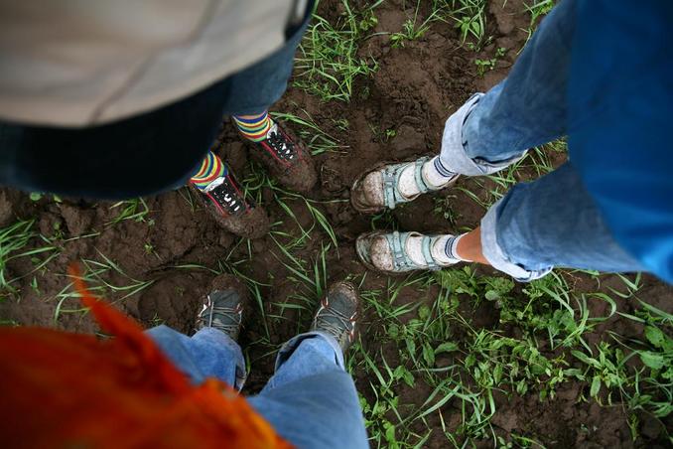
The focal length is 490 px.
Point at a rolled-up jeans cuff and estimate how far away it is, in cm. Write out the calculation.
Location: (457, 146)
Opposite edges: (453, 113), (476, 175)
Size in pixels = √((476 - 453)² + (175 - 113)²) = 66 px
Physical size ≈ 13.0 cm
Distance = focal length × physical size / size in pixels = 490 × 13.0 / 66 = 96.5 cm
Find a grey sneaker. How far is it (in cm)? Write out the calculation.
Location: (338, 313)
Opposite edges: (341, 349), (343, 281)
Size in pixels = √((343 - 341)² + (349 - 281)²) = 68 px
Physical size ≈ 15.5 cm
Distance = focal length × physical size / size in pixels = 490 × 15.5 / 68 = 111.7 cm
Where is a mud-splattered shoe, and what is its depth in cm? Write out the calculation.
Location: (388, 186)
Opposite edges: (350, 196), (458, 175)
Size in pixels = √((458 - 350)² + (196 - 175)²) = 110 px
Physical size ≈ 25.4 cm
Distance = focal length × physical size / size in pixels = 490 × 25.4 / 110 = 113.1 cm
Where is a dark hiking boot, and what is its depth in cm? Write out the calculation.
Location: (286, 159)
Opposite edges: (266, 133), (312, 188)
Size in pixels = √((312 - 266)² + (188 - 133)²) = 72 px
Physical size ≈ 16.6 cm
Distance = focal length × physical size / size in pixels = 490 × 16.6 / 72 = 113.0 cm
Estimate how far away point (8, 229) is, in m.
1.088
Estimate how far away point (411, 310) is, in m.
1.185
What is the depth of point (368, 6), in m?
1.207
